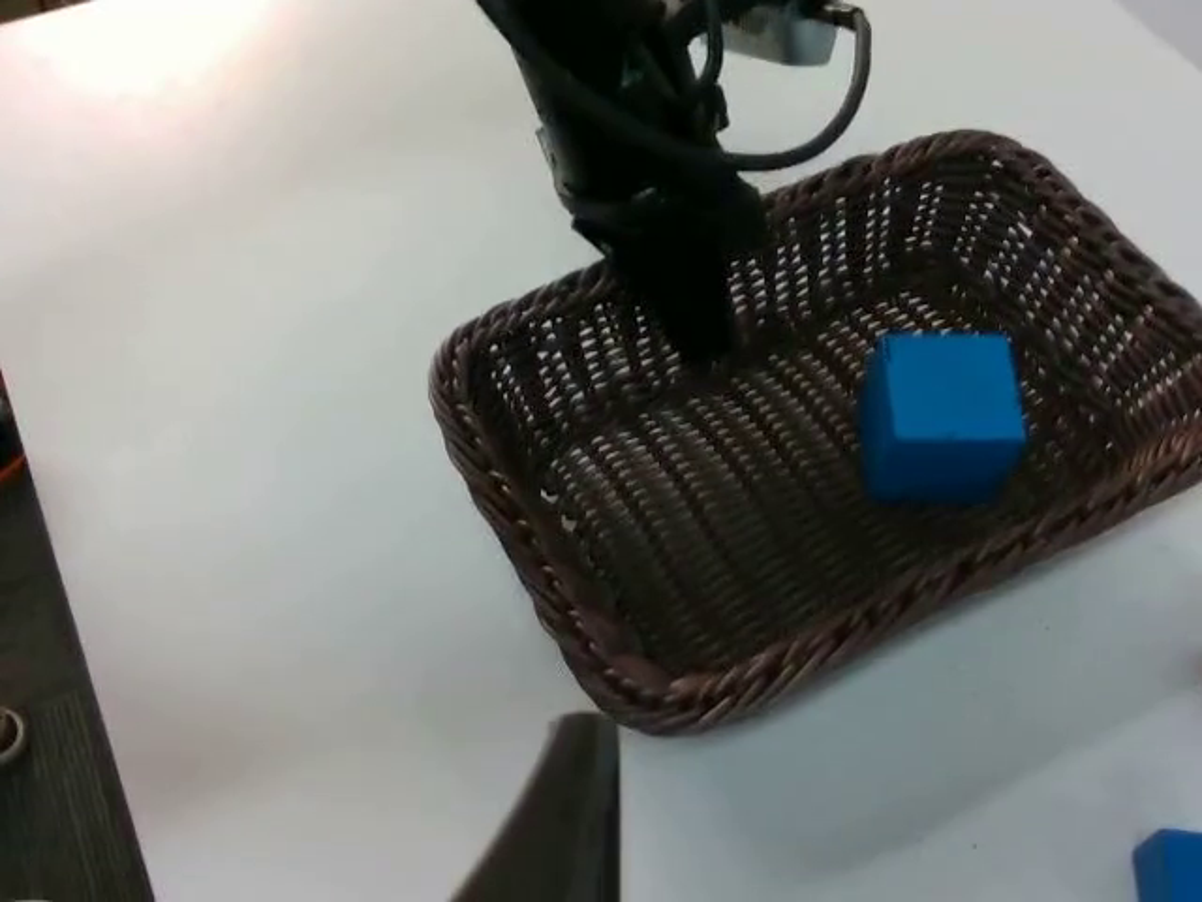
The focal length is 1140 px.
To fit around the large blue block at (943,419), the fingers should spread 2.8 inches.
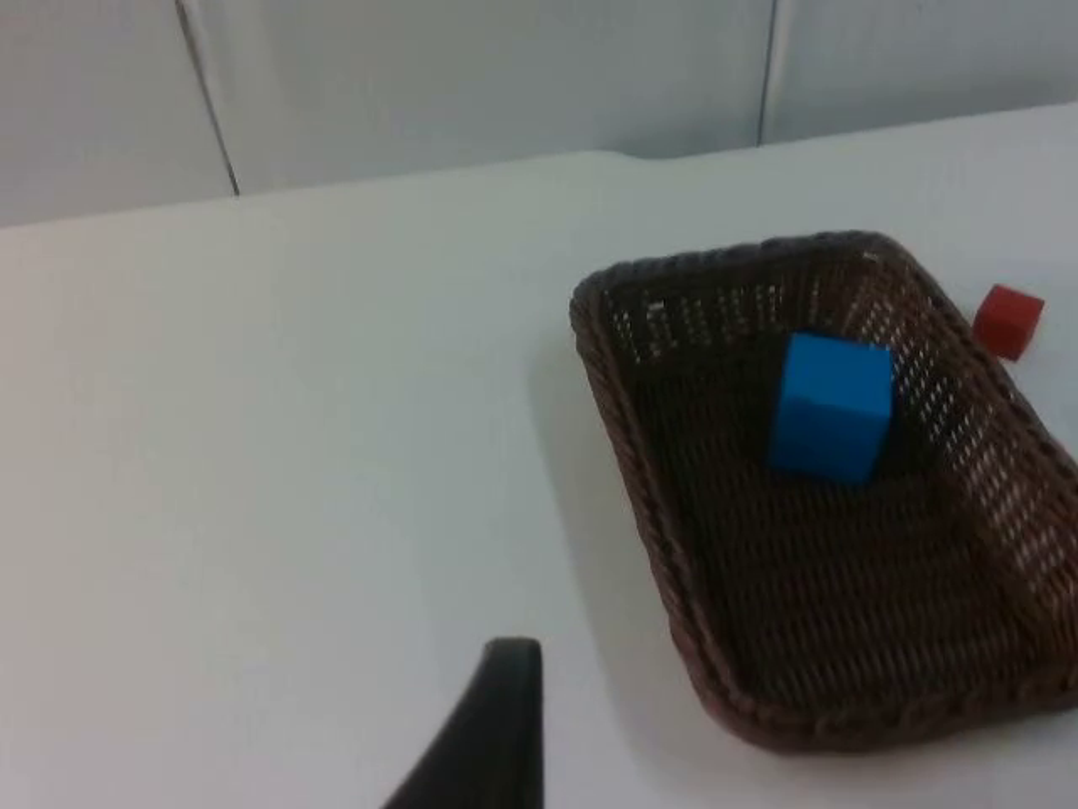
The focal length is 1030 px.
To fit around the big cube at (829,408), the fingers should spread 2.0 inches.
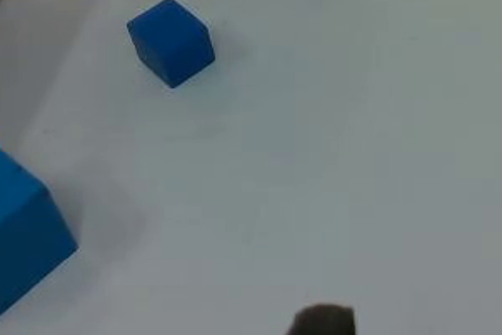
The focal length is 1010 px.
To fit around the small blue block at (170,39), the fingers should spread 1.4 inches.
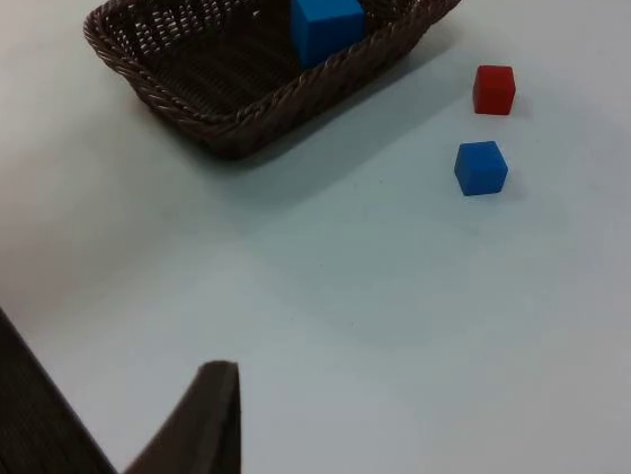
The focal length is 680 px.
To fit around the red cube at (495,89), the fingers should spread 1.3 inches.
